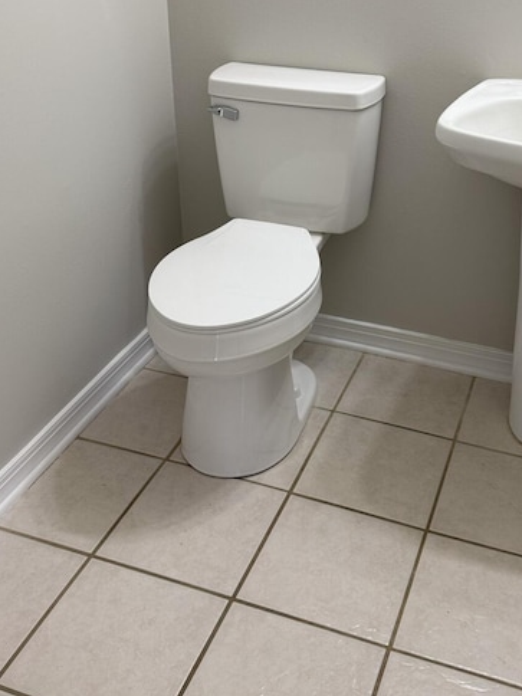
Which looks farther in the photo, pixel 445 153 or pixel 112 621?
pixel 445 153

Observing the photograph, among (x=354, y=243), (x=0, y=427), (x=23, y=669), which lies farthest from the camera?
(x=354, y=243)

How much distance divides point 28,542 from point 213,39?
1252mm

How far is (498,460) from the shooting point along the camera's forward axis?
6.27 ft

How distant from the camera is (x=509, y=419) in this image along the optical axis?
6.62ft

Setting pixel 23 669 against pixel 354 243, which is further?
pixel 354 243

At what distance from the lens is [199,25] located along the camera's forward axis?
80.2 inches

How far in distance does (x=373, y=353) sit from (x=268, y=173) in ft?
2.02

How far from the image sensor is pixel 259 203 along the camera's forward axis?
2.05 metres

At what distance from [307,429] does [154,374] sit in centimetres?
46

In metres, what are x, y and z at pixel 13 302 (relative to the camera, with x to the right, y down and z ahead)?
(-0.50, -0.10, 1.72)

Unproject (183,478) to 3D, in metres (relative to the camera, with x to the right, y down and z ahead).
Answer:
(-0.17, 0.28, 1.89)

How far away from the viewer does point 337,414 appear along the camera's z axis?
2.07m

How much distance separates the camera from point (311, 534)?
174 centimetres

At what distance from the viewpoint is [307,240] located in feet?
6.15

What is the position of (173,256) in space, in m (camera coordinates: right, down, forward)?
(-0.19, -0.20, 1.83)

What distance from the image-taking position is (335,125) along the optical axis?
1.86 metres

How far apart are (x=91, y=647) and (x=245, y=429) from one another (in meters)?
0.52

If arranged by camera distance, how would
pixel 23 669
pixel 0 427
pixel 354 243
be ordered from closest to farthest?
pixel 23 669
pixel 0 427
pixel 354 243

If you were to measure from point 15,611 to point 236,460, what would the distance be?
0.52 m

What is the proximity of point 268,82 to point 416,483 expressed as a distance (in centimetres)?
97

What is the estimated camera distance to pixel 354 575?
1650 millimetres
